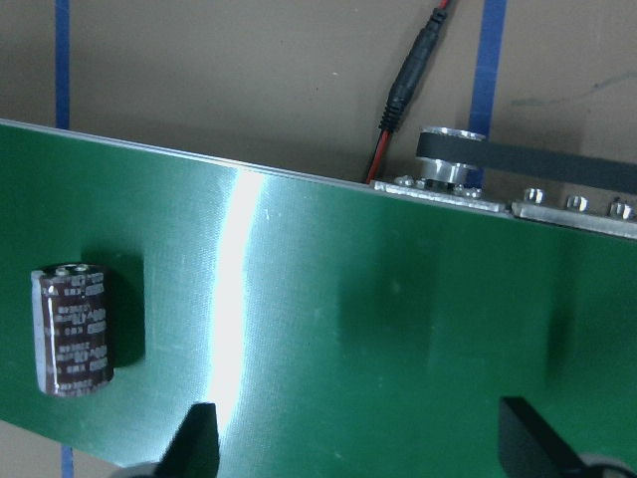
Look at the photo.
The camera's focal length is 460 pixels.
the capacitor near (72, 314) lateral side vs the fingertips:
left
forward end effector travel left to the capacitor near (72, 314):
3.5 cm
